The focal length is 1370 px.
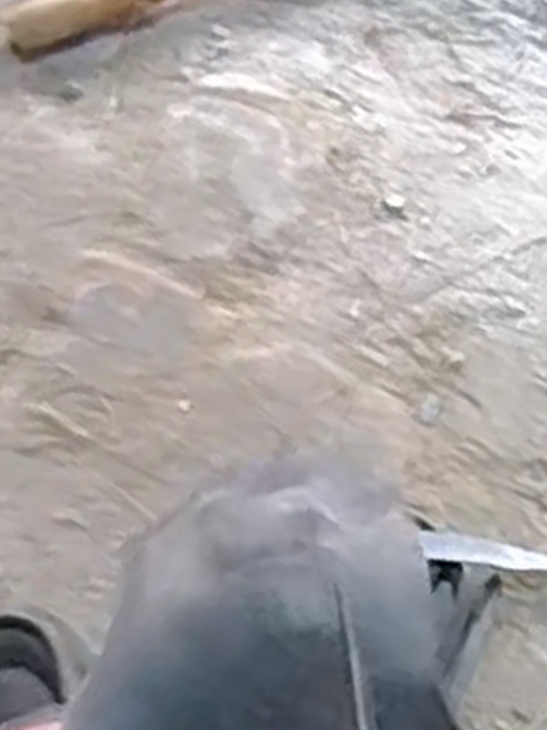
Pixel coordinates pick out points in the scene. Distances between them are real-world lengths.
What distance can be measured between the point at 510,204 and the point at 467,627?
23.4cm

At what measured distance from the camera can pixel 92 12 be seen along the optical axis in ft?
2.581

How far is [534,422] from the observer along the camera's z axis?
69.7cm

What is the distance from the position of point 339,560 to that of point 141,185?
0.441m

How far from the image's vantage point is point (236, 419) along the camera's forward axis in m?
0.704

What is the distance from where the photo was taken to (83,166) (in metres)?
0.759

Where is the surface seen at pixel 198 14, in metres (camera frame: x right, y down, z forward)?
(-0.046, -0.211, 0.808)

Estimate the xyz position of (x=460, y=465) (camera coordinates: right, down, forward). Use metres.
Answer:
(0.093, 0.049, 0.686)

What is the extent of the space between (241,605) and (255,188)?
428 millimetres

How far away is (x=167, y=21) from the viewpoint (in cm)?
80.5

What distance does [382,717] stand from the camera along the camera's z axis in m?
0.334

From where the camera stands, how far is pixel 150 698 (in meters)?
0.343

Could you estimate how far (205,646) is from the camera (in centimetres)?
34.5

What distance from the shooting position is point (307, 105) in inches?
30.58

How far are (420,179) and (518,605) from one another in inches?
9.32

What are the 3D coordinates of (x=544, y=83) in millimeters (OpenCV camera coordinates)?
(161, -166, 790)
